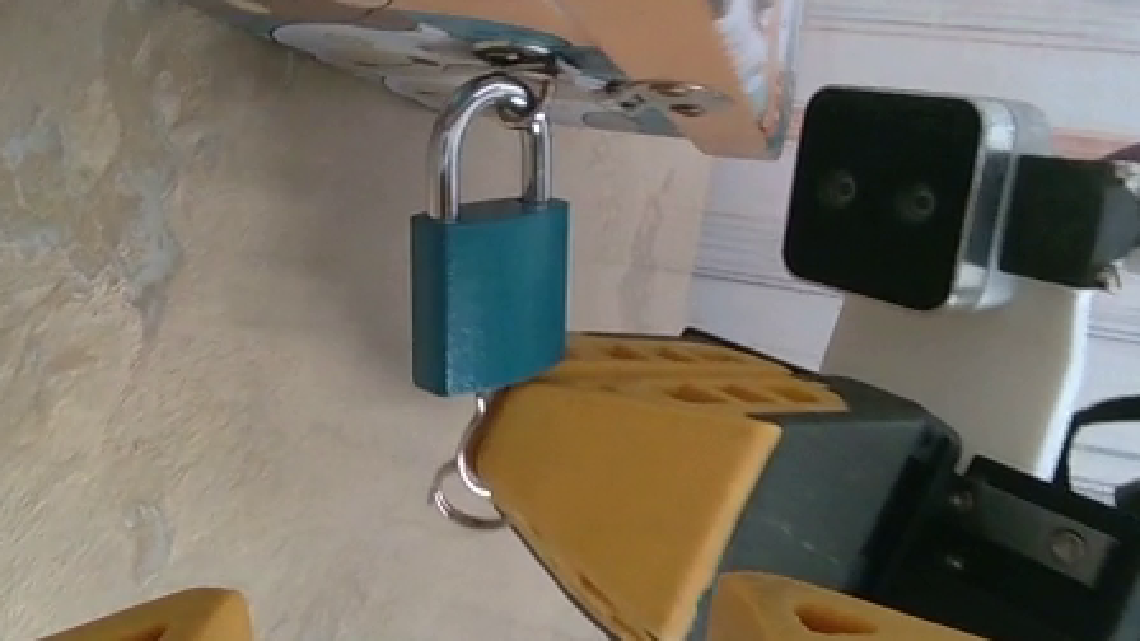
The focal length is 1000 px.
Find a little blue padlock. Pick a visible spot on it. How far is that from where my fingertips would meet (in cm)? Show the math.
Where the fingertips would meet: at (485, 639), depth: about 9.3 cm
Little blue padlock: at (492, 298), depth: about 13.3 cm
Ahead = object depth - fingertip depth = 13.3 - 9.3 = 4.0 cm
Right of the fingertips: about 0.2 cm
Down from the fingertips: about -3.1 cm
Distance = sqrt(ahead^2 + right^2 + down^2) = sqrt(4.0^2 + 0.2^2 + (-3.1)^2) = 5.1 cm
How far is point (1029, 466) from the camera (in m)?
0.174
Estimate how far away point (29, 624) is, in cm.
12.5
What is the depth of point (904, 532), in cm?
16.2
